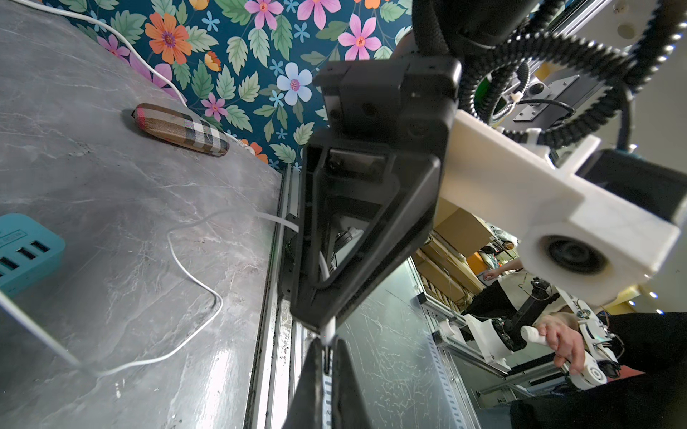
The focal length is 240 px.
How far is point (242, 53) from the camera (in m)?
0.55
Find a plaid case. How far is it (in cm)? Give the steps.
Location: (175, 127)
Opposite edges: (175, 144), (185, 114)
Span in pixels = sqrt((185 - 175)^2 + (144 - 114)^2) = 32 px
Actual span: about 6.0 cm
Depth = focal length * actual span / span in pixels = 240 * 6.0 / 32 = 45.0 cm
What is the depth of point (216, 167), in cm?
49.0
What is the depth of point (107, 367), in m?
0.21
